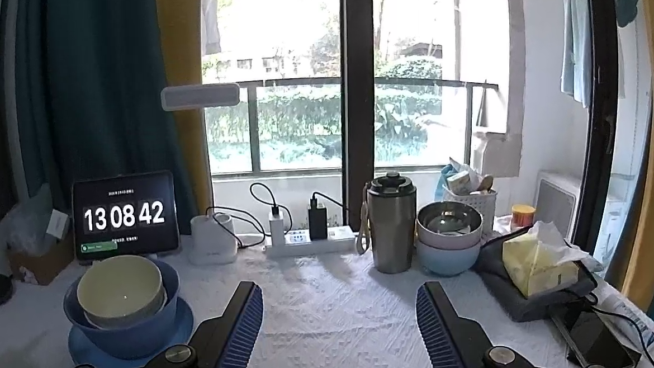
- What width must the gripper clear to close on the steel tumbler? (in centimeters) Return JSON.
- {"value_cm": 7.8}
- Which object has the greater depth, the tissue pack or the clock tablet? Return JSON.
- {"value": "clock tablet"}
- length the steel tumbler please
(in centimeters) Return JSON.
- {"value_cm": 18.4}
